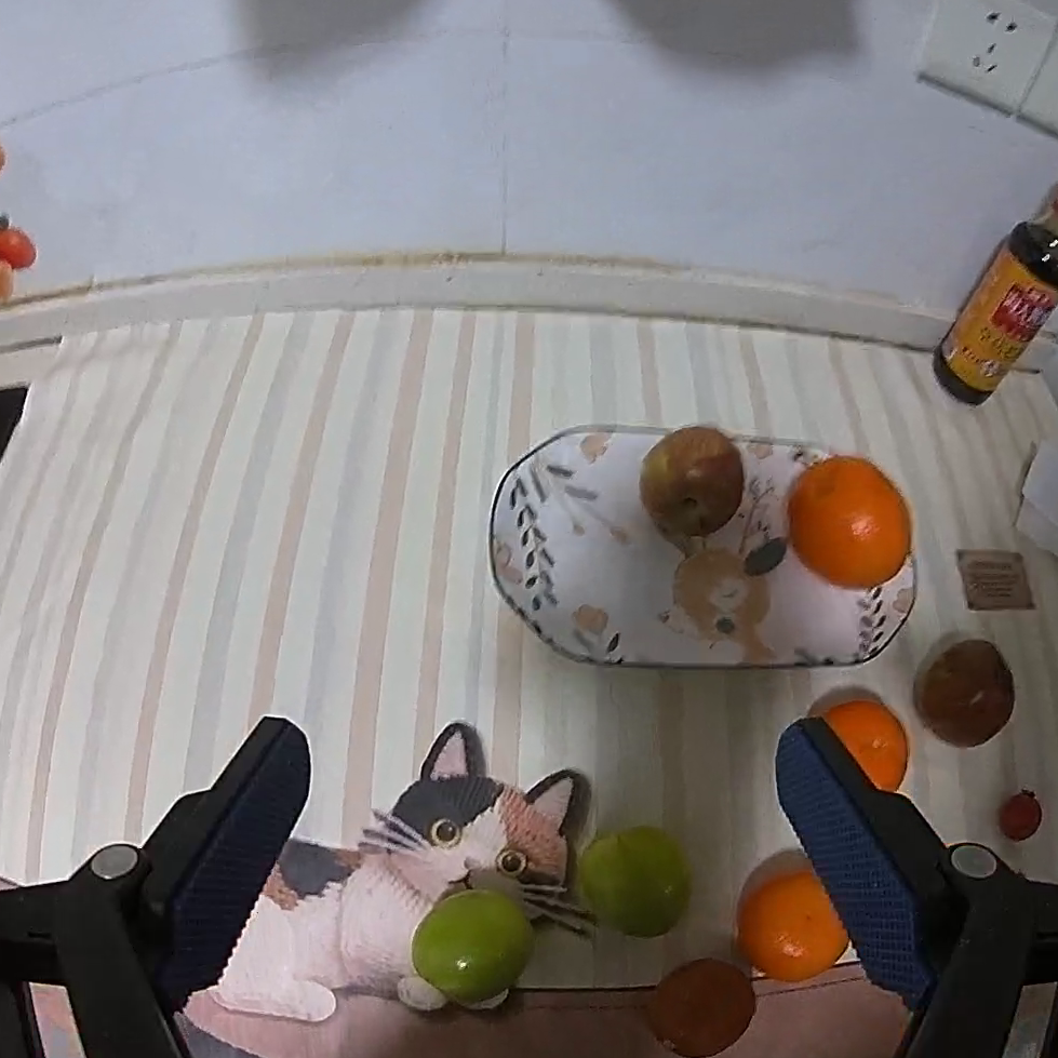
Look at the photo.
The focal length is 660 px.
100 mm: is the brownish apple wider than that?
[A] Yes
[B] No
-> B
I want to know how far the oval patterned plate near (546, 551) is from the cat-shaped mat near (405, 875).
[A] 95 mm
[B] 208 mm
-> B
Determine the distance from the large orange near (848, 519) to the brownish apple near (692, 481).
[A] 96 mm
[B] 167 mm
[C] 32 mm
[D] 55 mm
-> A
